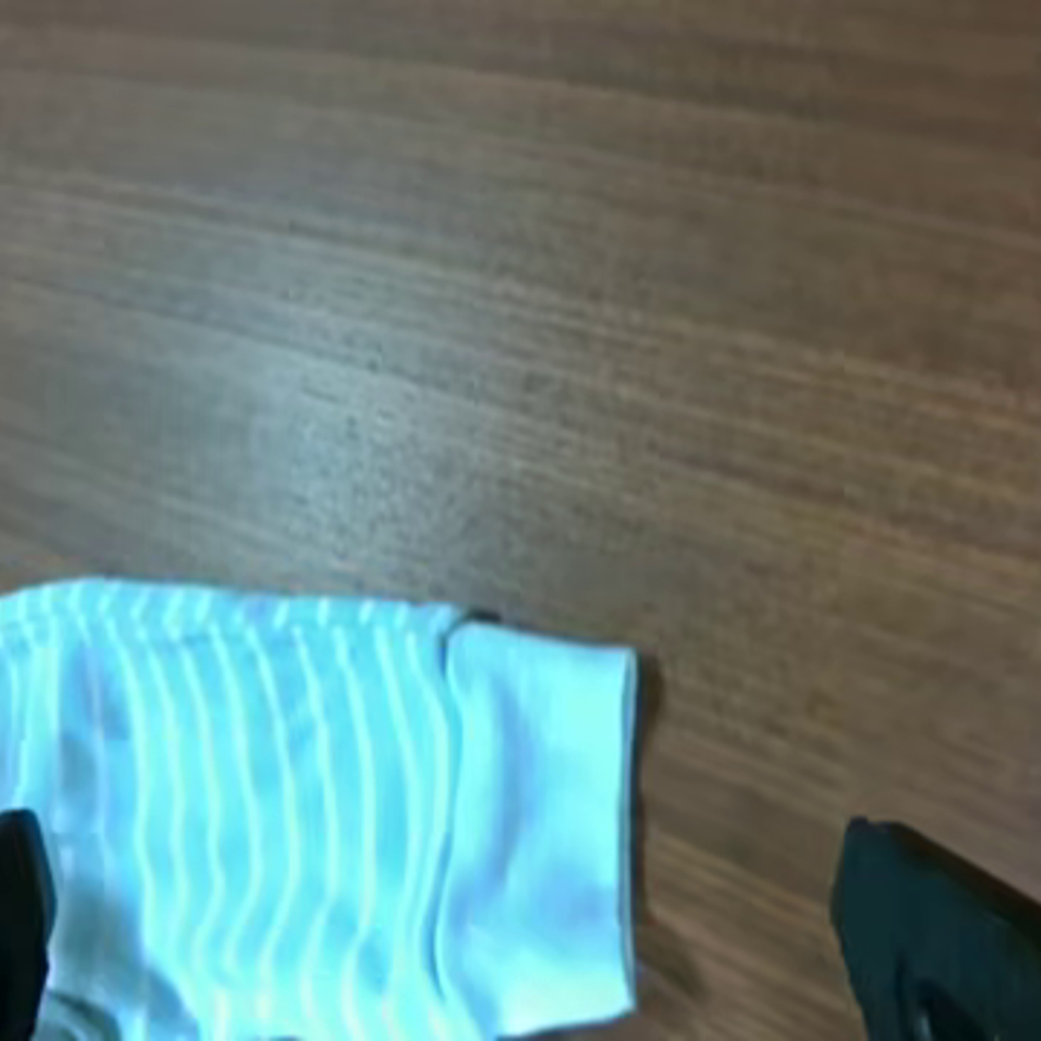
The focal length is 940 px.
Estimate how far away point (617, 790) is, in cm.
17.0
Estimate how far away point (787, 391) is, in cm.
16.9
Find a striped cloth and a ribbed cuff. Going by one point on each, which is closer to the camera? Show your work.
Striped cloth: at (316, 776), depth ~ 19.6 cm
Ribbed cuff: at (536, 938), depth ~ 17.2 cm
Depths: 17.2 < 19.6
Closer to the camera: ribbed cuff
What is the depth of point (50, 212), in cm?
24.9
